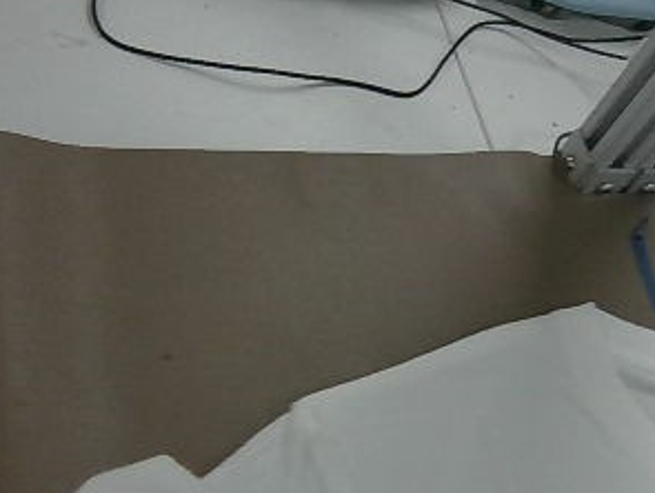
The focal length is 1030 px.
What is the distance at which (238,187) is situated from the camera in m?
0.519

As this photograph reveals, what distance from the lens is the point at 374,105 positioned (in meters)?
0.739

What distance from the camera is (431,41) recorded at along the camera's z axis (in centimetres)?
80.0

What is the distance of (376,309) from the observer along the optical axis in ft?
1.644

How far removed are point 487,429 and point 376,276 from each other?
93mm

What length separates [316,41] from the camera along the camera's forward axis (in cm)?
75.8

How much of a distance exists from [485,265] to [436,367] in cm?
7.4

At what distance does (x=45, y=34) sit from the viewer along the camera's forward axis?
26.78 inches

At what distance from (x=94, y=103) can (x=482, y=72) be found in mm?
301

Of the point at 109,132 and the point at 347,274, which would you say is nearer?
the point at 347,274

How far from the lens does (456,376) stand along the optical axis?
49.2 cm

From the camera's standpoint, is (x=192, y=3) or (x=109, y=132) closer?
(x=109, y=132)

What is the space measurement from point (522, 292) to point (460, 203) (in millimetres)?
61

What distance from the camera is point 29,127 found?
2.083 feet

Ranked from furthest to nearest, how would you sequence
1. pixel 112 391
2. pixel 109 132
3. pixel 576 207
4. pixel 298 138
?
pixel 298 138
pixel 109 132
pixel 576 207
pixel 112 391

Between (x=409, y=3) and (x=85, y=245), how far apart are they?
429mm

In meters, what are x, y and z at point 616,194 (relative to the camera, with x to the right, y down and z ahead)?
(0.172, -0.031, 0.602)

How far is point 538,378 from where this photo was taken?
506 millimetres

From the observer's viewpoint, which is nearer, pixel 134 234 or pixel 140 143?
pixel 134 234

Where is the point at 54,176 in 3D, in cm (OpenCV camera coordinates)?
(-12.4, -3.2, 48.8)

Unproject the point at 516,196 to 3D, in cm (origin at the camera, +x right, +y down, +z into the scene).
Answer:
(10.6, -2.8, 57.6)

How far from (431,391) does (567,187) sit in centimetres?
17.4

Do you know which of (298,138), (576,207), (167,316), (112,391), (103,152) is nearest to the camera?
(112,391)
